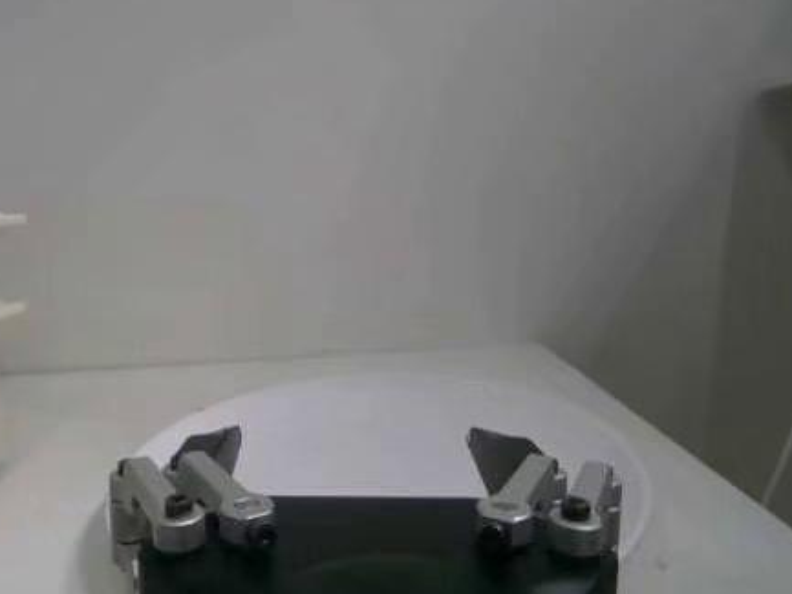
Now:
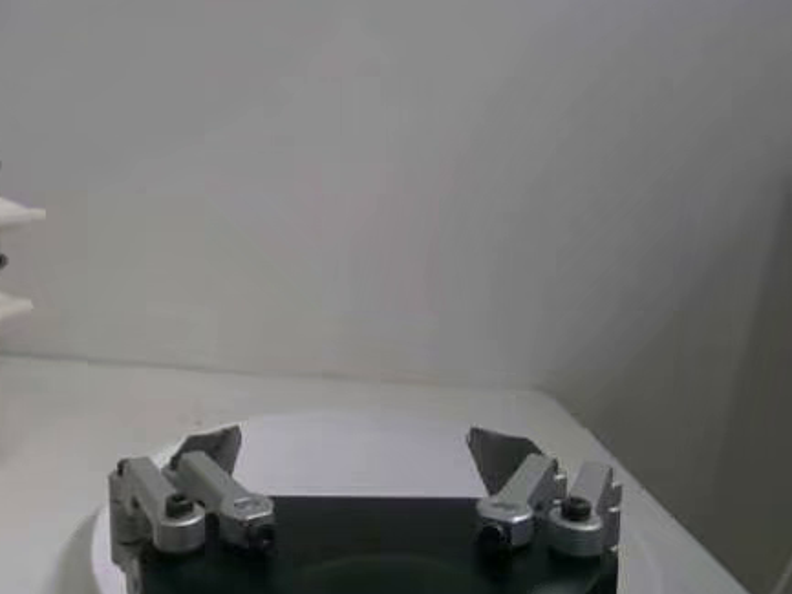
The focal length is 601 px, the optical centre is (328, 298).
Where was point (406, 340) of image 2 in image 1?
[395, 309]
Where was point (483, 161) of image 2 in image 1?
[446, 125]
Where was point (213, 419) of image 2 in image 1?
[212, 406]
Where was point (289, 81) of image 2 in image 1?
[249, 70]
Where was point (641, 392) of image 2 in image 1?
[628, 329]
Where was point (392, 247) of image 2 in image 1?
[369, 220]
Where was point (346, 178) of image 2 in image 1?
[316, 157]
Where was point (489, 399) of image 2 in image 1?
[482, 354]
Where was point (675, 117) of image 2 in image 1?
[626, 58]
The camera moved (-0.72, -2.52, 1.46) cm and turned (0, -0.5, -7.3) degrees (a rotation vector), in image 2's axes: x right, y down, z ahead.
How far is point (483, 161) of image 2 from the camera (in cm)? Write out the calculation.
Same point in image 1: (446, 125)
Lens distortion: small
Corrected for the turn = (446, 125) rotated by (0, 0.5, 7.3) degrees = (473, 141)
Shift in y = 141 - 161 = -20 px
Pixels from centre = 141 - 298 = -157 px
Depth = (focal length * move down - pixels from centre * move ahead) / shift = (601 * (-2.52) - (-157) * 1.46) / (-20) = (-1514.52 - (-229.22)) / (-20) = -1285.3 / (-20) = 64.3 cm
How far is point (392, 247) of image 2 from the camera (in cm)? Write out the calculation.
Same point in image 1: (369, 220)
Lens distortion: small
Corrected for the turn = (369, 220) rotated by (0, 0.5, 7.3) degrees = (384, 226)
Shift in y = 226 - 247 = -21 px
Pixels from centre = 226 - 298 = -72 px
Depth = (focal length * move down - pixels from centre * move ahead) / shift = (601 * (-2.52) - (-72) * 1.46) / (-21) = (-1514.52 - (-105.12)) / (-21) = -1409.4 / (-21) = 67.1 cm
